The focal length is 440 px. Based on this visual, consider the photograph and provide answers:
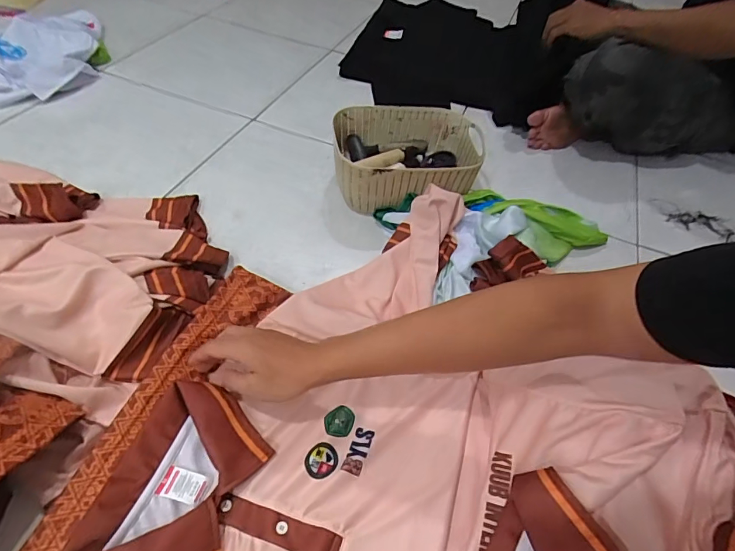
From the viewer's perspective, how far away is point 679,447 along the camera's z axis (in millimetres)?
413

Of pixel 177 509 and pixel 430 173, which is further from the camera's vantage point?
pixel 430 173

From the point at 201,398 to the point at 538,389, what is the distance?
1.218 ft

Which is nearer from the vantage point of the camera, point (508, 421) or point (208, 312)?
point (508, 421)

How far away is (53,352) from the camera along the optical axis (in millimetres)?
483

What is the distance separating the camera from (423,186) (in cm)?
72.3

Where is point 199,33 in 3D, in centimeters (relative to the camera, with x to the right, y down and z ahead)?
(-43.3, -62.5, 113.1)

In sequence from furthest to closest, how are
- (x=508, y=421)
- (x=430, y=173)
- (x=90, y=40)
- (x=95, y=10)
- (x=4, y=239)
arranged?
(x=95, y=10)
(x=90, y=40)
(x=430, y=173)
(x=4, y=239)
(x=508, y=421)

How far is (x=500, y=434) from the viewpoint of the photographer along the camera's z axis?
0.488 m

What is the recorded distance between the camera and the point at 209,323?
56.3 cm

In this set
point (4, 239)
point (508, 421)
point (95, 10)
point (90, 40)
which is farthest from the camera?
point (95, 10)

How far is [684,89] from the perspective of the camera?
0.881 metres

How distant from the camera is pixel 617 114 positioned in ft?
2.911

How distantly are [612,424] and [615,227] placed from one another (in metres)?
0.538

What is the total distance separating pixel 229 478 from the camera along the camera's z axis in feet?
1.478

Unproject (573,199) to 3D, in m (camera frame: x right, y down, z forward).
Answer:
(0.419, -0.155, 0.892)

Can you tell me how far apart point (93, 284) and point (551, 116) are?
2.952ft

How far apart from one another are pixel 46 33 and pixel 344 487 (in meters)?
1.179

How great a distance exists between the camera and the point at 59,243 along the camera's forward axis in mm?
547

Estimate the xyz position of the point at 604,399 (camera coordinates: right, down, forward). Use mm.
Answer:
(233, 122, 431)

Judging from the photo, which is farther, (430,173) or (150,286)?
(430,173)

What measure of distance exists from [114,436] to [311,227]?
16.50 inches

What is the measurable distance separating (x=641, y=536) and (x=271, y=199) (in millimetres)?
676
